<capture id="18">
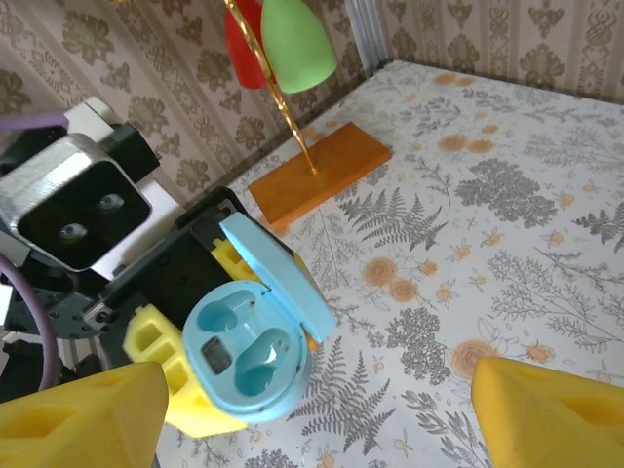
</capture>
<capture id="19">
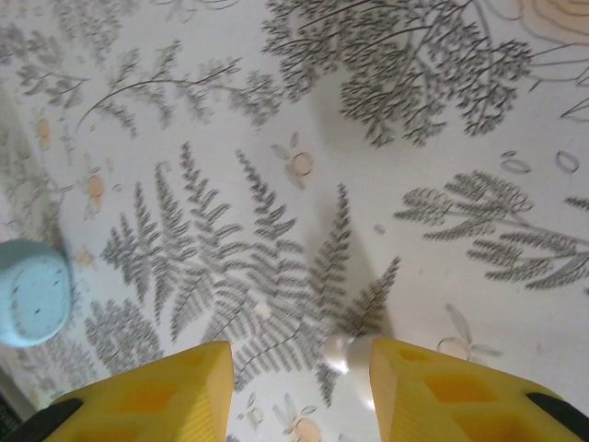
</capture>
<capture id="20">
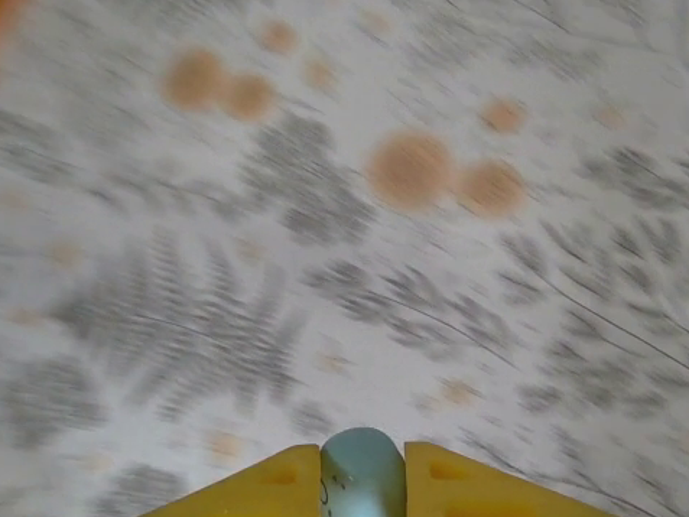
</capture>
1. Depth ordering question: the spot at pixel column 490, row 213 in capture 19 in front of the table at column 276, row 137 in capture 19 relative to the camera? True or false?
True
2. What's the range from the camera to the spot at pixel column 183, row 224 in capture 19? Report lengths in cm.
15.5
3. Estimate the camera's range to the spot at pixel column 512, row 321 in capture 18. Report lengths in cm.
36.7
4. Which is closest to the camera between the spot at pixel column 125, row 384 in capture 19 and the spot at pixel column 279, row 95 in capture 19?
spot at pixel column 125, row 384 in capture 19
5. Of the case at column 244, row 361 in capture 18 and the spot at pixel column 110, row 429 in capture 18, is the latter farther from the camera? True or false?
False
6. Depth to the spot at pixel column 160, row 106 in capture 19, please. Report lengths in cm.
15.3
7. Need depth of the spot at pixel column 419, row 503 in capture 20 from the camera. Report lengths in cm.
7.0
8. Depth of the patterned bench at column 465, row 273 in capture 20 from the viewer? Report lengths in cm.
26.8
